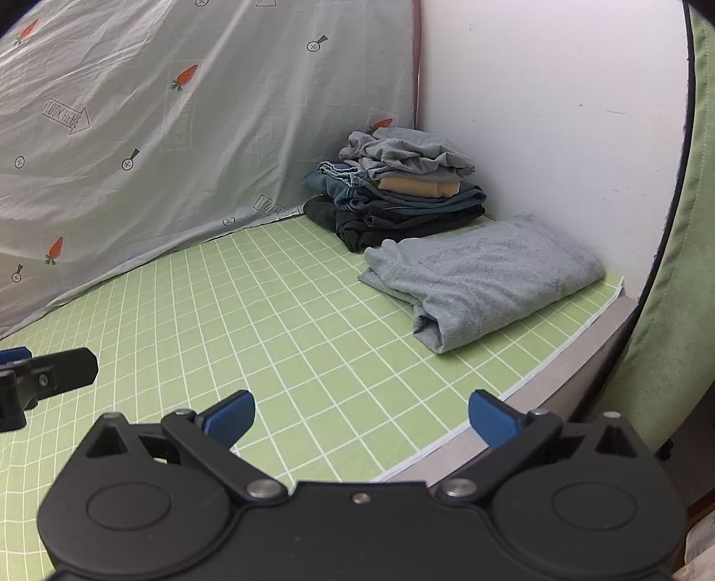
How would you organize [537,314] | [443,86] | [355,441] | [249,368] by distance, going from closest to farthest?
[355,441], [249,368], [537,314], [443,86]

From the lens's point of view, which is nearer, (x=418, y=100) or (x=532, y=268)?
(x=532, y=268)

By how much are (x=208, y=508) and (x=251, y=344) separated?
0.392 meters

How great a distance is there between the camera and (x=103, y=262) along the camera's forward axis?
597 mm

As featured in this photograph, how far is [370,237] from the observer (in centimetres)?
59.4

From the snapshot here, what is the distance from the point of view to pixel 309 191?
76.8 centimetres

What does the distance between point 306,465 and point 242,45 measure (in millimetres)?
772

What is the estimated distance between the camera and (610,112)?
355mm

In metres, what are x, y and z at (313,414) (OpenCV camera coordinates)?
(-0.054, 0.108, 0.329)

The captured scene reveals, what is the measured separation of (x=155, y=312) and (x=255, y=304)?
19.4 centimetres

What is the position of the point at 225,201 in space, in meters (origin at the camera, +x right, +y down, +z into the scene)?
(-0.328, -0.253, 0.702)

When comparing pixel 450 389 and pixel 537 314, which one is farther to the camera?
pixel 537 314

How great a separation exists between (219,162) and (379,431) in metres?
0.657

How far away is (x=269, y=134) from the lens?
2.126 feet

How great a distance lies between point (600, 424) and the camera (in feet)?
0.234

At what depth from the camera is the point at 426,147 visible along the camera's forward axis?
1.788 feet

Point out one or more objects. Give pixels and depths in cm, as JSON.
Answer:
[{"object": "printed sheet", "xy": [178, 133], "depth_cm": 56.5}]

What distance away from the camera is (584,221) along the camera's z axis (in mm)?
495
